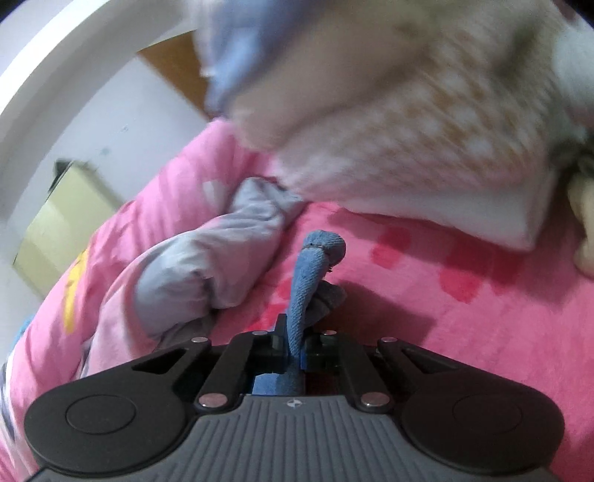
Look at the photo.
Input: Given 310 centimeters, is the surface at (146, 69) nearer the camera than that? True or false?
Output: True.
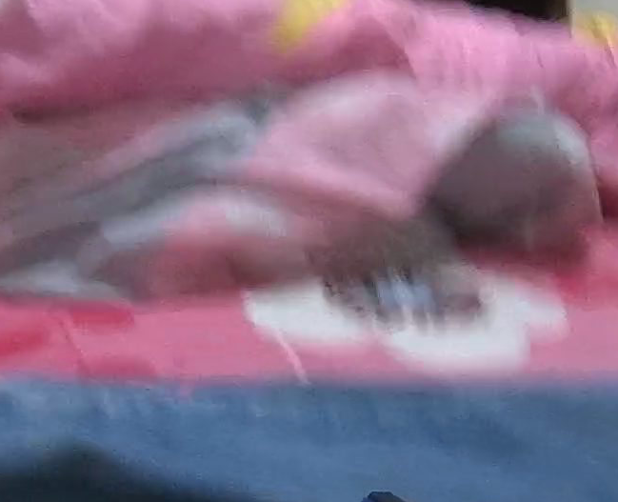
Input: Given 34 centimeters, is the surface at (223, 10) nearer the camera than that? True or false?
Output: False.
